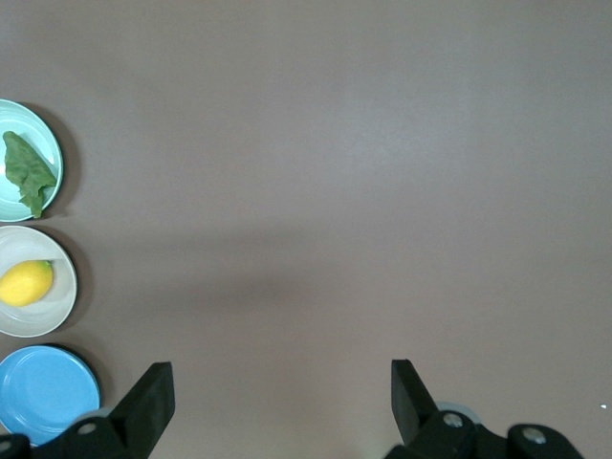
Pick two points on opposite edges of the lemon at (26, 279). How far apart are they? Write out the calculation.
Actual span ≈ 7.1 cm
Opposite edges: (26, 261), (26, 304)
Span in pixels = 304 − 261 = 43 px
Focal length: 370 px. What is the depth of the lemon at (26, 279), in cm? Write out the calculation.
Distance = focal length × actual span ÷ span in pixels = 370 × 7.1 ÷ 43 = 61.1 cm
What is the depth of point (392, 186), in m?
0.601
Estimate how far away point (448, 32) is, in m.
0.562
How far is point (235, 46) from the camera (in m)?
0.582
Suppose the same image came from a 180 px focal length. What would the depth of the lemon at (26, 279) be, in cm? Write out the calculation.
Distance = focal length × actual span ÷ span in pixels = 180 × 7.1 ÷ 43 = 29.7 cm
